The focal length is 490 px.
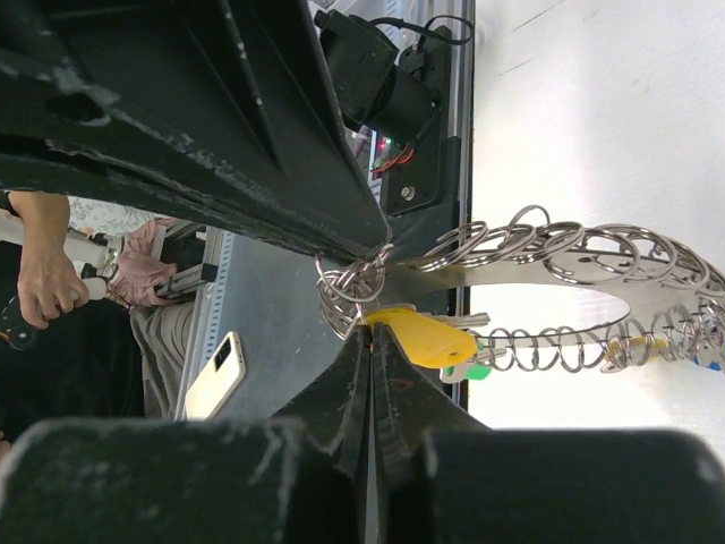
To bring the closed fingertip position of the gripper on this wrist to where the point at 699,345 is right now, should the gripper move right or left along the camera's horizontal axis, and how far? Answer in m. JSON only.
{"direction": "right", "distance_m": 0.136}

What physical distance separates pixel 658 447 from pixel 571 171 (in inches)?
14.06

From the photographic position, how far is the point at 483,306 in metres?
0.384

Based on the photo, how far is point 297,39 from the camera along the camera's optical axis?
0.408ft

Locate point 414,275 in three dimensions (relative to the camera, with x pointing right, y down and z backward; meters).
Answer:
(0.016, 0.001, -0.152)

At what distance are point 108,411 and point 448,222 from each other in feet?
2.821

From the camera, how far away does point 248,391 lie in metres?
0.646

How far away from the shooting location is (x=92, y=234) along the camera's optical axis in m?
1.014

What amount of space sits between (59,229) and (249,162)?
33.91 inches

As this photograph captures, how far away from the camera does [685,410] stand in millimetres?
259

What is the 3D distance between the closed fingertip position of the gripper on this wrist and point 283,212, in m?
0.050

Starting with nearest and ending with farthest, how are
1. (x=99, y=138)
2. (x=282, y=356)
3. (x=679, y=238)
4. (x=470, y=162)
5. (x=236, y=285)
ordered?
(x=99, y=138) → (x=679, y=238) → (x=470, y=162) → (x=282, y=356) → (x=236, y=285)

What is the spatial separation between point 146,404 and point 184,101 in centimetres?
106.9

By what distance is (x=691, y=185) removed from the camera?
28.7 cm

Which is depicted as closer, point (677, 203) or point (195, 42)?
point (195, 42)

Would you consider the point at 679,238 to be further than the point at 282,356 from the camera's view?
No

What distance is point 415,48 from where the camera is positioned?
20.22 inches

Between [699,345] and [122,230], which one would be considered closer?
[699,345]

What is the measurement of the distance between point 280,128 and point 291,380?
0.481 metres

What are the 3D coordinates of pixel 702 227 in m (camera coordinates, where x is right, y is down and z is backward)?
(0.197, -0.026, -0.276)

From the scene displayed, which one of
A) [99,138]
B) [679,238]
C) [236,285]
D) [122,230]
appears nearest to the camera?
[99,138]

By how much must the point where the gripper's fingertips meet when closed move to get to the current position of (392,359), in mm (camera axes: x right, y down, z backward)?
(4, 1, 38)

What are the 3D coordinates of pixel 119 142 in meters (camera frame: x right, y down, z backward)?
(-0.046, -0.025, -0.094)

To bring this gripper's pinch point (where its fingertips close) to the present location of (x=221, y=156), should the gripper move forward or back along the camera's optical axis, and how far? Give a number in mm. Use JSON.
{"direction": "back", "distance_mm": 41}

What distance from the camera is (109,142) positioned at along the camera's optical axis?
0.094 meters

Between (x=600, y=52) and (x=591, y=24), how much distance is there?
30 millimetres

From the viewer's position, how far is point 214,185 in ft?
0.360
